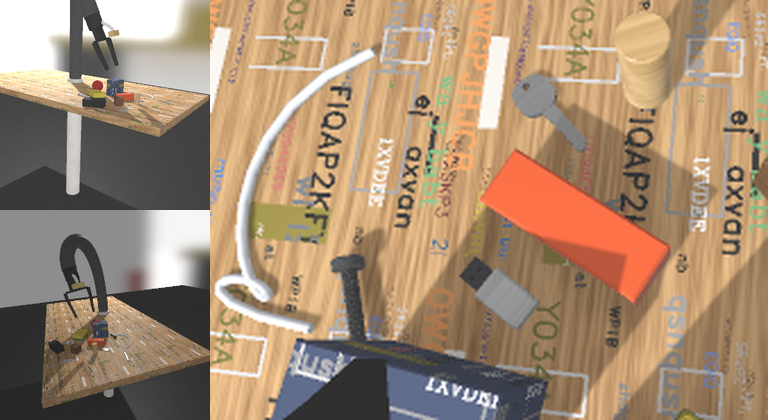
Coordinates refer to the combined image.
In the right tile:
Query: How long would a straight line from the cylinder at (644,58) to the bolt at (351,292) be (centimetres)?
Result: 16.9 centimetres
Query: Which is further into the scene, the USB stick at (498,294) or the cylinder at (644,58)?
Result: The USB stick
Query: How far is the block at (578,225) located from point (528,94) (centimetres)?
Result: 8.2 centimetres
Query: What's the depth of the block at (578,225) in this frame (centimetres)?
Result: 24.7 centimetres
